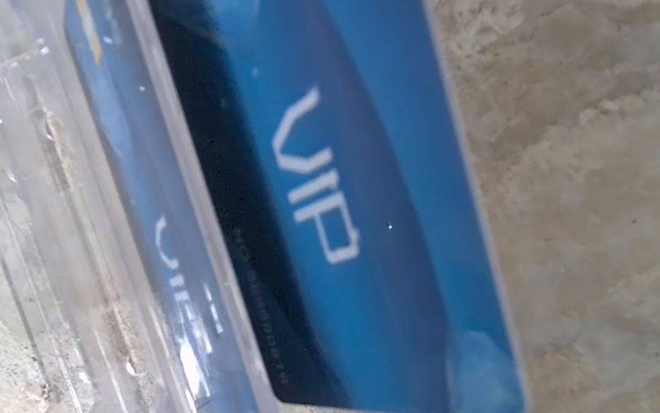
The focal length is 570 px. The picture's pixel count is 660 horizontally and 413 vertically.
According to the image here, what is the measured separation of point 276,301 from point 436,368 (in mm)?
33

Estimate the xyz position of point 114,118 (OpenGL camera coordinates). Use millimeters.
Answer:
(-40, 15, -107)

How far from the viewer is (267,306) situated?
9.7 centimetres

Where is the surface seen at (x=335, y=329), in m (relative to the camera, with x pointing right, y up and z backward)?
(0.001, -0.017, -0.084)

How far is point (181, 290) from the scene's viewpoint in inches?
3.90

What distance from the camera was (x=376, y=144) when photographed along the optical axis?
71mm

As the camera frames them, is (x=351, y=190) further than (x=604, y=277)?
No

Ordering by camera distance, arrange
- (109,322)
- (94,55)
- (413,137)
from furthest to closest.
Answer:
(109,322), (94,55), (413,137)

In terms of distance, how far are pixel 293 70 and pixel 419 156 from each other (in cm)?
2.3

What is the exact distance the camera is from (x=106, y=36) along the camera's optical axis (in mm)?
94

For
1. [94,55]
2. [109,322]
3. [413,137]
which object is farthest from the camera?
[109,322]

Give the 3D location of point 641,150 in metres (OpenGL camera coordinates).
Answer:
(0.083, 0.011, -0.175)

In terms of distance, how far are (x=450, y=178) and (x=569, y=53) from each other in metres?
0.127

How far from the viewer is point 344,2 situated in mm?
71

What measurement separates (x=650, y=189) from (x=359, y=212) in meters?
0.129

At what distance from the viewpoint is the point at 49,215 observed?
0.172 m

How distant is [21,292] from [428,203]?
0.504ft

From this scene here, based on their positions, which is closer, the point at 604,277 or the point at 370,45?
the point at 370,45

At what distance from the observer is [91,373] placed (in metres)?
0.171

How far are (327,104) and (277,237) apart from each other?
23mm

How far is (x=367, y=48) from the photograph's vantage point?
2.73 inches

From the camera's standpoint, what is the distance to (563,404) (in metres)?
0.172
